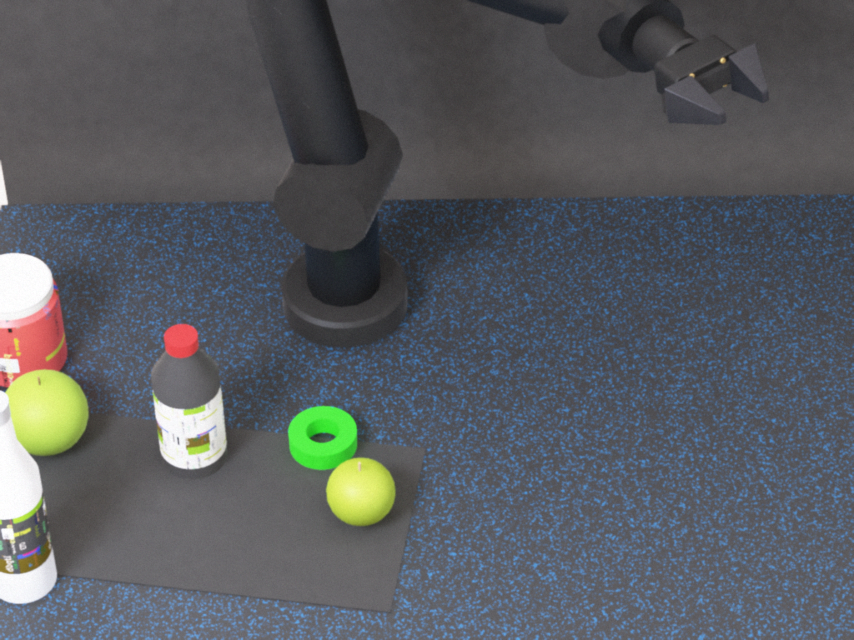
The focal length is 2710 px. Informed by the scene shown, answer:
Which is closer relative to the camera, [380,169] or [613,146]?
[380,169]

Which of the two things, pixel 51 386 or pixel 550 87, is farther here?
pixel 550 87

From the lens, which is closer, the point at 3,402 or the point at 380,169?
the point at 3,402

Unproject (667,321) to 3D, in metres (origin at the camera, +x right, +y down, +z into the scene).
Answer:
(0.239, 0.001, 2.687)

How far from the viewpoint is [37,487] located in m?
2.365

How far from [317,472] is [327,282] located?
20.3cm

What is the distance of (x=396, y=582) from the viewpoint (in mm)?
2451

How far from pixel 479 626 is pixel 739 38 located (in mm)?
718

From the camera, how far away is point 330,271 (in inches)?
103.46

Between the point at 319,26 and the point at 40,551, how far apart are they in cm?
53.4

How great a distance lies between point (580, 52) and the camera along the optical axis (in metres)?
2.498

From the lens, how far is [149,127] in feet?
9.365

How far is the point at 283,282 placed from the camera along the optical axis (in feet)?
8.816

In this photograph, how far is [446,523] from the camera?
2.502 meters

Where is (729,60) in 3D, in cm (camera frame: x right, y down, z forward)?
(26.8, -23.0, 239.7)

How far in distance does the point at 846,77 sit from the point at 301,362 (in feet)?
2.129

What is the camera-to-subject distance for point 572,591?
244.2cm
